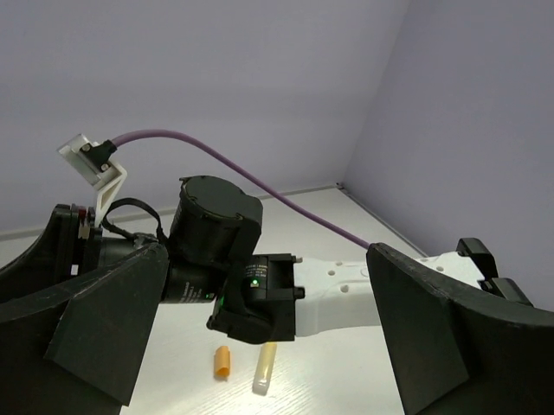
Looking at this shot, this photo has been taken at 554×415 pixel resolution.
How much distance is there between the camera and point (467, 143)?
823 millimetres

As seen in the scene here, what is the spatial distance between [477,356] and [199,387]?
492 mm

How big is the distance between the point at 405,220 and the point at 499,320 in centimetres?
98.8

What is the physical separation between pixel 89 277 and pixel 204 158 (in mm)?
748

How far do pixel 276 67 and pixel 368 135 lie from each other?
408 millimetres

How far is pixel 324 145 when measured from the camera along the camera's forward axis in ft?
3.36

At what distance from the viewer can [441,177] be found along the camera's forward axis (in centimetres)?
88.9

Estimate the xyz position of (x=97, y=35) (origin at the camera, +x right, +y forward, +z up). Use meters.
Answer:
(-0.307, 0.565, 0.300)

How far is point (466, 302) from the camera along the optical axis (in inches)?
3.14

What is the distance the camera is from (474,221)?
83.5cm

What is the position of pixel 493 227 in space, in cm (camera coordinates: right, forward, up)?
(51.2, 80.2, -3.7)

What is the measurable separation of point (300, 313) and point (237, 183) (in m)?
0.66

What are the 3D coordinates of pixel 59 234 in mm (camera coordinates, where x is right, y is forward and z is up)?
(-158, 241, -16)

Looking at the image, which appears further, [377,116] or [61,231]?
[377,116]

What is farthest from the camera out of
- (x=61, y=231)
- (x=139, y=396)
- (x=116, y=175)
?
(x=139, y=396)

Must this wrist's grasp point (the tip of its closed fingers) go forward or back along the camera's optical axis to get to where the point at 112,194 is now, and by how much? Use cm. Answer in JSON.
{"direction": "forward", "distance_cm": 10.8}

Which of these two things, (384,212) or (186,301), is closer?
(186,301)

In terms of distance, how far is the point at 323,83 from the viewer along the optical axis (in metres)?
0.89

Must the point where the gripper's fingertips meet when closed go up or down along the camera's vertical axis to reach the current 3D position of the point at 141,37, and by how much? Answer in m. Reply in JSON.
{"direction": "up", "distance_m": 0.330}

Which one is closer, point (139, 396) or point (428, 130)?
point (139, 396)

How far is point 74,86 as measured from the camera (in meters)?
0.59

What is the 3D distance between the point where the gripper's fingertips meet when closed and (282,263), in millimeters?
189

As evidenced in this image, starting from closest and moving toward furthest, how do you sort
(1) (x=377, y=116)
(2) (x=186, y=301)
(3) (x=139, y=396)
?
1. (2) (x=186, y=301)
2. (3) (x=139, y=396)
3. (1) (x=377, y=116)

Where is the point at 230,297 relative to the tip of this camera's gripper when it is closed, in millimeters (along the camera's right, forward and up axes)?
(-36, 139, -57)

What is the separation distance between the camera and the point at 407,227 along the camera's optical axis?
0.99 meters

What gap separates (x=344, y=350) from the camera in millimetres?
592

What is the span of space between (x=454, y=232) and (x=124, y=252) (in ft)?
2.77
